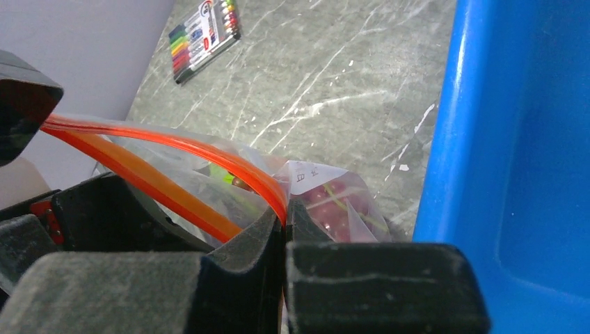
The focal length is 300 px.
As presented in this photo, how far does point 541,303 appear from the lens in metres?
0.211

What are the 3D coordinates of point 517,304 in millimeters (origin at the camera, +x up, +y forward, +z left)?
(-100, 215, -157)

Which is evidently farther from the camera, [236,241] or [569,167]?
[569,167]

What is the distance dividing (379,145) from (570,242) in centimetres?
16.1

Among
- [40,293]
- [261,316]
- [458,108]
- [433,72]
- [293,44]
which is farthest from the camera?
[293,44]

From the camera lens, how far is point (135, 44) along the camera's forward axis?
0.555 metres

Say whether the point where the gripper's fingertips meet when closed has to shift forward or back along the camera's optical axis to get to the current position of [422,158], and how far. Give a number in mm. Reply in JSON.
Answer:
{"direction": "forward", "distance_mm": 125}

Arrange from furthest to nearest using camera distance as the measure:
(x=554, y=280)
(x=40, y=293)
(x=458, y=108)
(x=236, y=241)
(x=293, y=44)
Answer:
1. (x=293, y=44)
2. (x=554, y=280)
3. (x=458, y=108)
4. (x=236, y=241)
5. (x=40, y=293)

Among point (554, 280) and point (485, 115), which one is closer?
point (485, 115)

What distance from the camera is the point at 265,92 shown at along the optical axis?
0.393 meters

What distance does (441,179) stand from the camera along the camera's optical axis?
148 mm

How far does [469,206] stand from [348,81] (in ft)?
0.684

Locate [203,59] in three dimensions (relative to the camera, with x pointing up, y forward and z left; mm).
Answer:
(162, 458, 148)

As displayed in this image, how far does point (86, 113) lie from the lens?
555mm

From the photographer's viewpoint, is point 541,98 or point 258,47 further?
point 258,47

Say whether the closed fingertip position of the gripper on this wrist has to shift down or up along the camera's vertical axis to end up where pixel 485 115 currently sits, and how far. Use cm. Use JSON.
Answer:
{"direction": "up", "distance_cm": 4.4}

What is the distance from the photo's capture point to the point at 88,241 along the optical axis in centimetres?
15.5

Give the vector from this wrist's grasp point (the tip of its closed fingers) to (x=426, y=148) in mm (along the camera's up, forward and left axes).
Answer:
(34, 125, -121)

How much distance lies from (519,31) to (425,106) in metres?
0.087

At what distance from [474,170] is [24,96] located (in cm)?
20.1

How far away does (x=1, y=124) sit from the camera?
0.380 feet

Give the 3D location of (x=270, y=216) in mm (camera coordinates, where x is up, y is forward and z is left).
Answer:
(-19, 110, 11)

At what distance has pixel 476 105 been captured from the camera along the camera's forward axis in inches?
5.74

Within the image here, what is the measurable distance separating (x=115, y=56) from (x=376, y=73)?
0.484 m

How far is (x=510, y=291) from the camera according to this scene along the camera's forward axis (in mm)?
220

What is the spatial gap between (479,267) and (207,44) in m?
0.440

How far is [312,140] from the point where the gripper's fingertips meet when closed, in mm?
201
